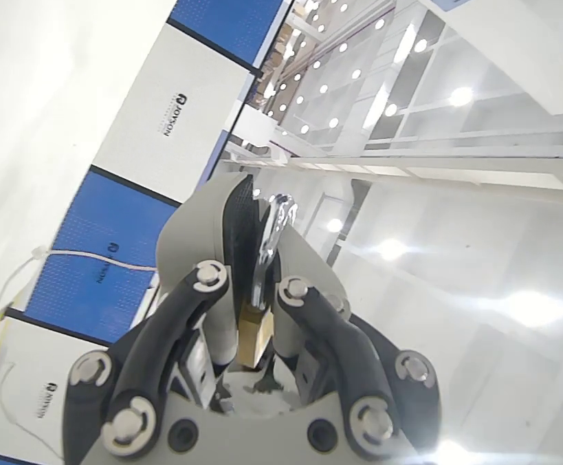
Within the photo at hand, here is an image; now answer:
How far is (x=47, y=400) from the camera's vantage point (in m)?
3.17

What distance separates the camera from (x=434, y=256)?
7.58m

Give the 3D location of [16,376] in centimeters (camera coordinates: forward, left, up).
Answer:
(304.7, 259.4, -142.7)

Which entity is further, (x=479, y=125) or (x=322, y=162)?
(x=322, y=162)

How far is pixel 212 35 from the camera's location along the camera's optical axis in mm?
2731

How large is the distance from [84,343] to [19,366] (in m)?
0.67

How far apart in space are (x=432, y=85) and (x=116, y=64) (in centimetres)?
953.6

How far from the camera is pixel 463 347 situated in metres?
6.65

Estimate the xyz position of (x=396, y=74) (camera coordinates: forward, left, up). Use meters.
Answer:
(8.497, -3.050, 4.147)

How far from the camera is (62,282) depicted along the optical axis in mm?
2944

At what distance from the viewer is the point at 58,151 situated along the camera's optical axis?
351mm

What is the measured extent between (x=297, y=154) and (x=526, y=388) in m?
7.58

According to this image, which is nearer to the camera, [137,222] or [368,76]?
[137,222]

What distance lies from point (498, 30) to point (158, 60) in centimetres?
329.1

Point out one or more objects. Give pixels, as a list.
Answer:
- small square brass padlock (254,333)

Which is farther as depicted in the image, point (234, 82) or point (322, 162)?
point (322, 162)

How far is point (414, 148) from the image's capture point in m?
8.35

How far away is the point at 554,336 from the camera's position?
17.977 feet
